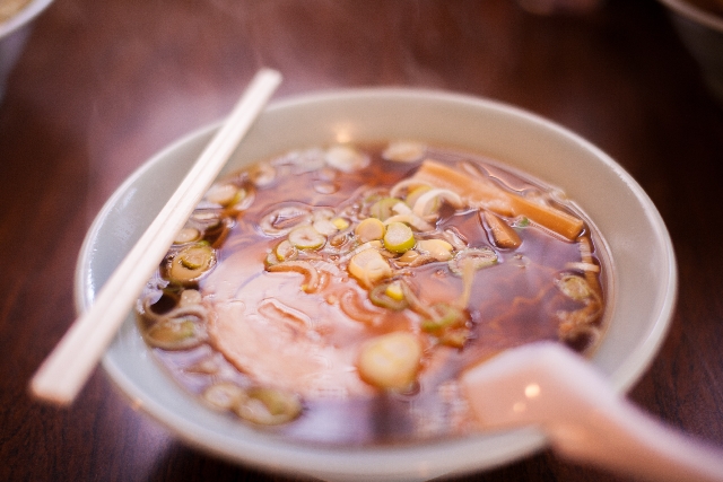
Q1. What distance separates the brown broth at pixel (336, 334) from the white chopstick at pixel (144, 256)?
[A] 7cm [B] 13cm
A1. [A]

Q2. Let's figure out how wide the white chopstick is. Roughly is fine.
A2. 1cm

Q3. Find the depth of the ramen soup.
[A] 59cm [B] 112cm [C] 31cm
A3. [C]

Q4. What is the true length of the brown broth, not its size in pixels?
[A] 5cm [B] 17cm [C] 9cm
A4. [B]

